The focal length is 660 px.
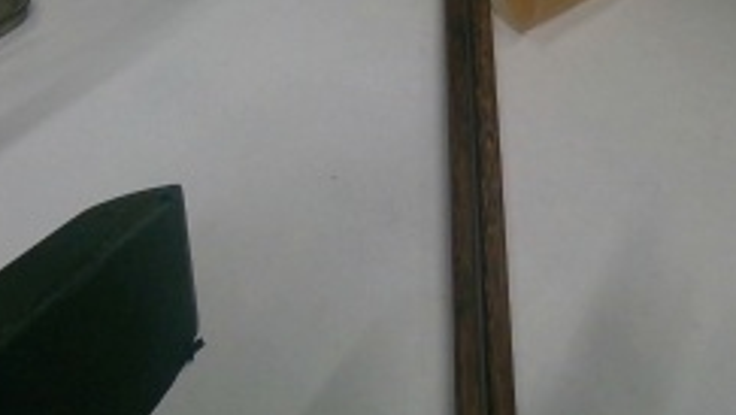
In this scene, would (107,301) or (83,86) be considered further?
(83,86)

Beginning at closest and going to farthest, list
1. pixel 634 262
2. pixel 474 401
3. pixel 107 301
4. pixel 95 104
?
pixel 107 301 < pixel 474 401 < pixel 634 262 < pixel 95 104

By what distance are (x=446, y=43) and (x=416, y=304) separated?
0.081 m

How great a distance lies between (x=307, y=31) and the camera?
0.187 metres

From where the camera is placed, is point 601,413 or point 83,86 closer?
point 601,413

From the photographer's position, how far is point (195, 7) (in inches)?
7.54

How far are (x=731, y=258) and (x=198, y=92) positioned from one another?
138 millimetres

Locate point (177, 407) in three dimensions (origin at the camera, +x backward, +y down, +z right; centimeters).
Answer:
(-12.7, 3.6, -3.4)

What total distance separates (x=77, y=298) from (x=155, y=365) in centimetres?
1.8

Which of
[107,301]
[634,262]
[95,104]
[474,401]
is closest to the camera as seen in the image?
[107,301]

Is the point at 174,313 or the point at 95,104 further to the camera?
the point at 95,104

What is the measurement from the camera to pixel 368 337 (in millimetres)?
135

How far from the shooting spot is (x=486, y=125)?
6.50 inches

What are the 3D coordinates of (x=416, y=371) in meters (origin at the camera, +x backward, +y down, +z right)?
(-0.131, 0.032, 0.010)

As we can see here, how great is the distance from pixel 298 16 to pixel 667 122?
0.360 feet

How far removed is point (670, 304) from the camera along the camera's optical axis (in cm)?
14.0

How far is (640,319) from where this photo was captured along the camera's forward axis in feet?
0.453

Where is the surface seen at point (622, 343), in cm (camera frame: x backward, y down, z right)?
(-13.5, 2.9, 5.4)

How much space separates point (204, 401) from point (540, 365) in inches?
2.56

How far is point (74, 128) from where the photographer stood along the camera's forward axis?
0.164 m

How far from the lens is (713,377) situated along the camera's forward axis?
131 millimetres

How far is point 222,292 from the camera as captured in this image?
140 mm
